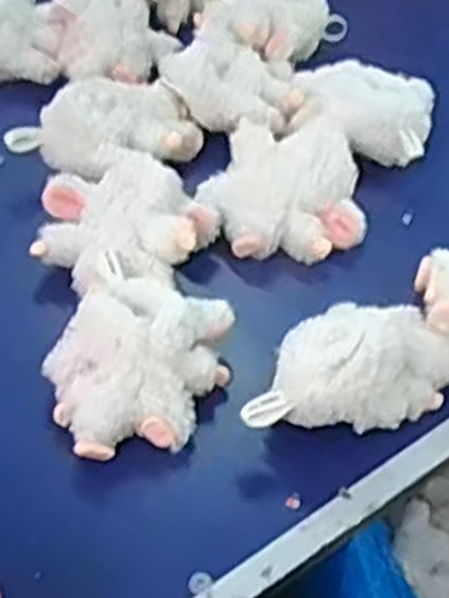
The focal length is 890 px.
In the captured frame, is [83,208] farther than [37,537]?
Yes

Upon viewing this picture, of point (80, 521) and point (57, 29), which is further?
point (57, 29)

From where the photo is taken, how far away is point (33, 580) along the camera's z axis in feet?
1.52

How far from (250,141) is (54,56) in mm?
219

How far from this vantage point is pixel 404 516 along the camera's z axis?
86.6cm

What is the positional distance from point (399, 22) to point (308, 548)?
0.60 meters

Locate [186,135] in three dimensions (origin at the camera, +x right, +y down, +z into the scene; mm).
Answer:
(-30, -119, 698)

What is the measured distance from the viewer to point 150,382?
521 millimetres

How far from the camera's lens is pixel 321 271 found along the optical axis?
0.64m

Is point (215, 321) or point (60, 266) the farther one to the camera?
point (60, 266)

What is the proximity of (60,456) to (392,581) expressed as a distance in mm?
402

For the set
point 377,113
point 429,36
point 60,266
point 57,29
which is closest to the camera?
point 60,266

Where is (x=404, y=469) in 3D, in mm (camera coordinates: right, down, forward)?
(106, 101, 531)

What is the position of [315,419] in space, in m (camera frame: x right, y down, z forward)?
(0.052, 0.069, 0.510)

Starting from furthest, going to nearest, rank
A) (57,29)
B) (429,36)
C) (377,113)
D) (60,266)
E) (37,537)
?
(429,36)
(57,29)
(377,113)
(60,266)
(37,537)

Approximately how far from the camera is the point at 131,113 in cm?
70.2

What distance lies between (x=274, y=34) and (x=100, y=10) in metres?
0.15

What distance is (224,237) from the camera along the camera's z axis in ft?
2.11

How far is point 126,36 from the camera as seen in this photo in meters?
0.78

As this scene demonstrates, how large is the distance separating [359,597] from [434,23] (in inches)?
21.82

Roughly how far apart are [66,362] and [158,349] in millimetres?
61

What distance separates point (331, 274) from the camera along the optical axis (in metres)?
0.64

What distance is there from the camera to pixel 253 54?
757 millimetres
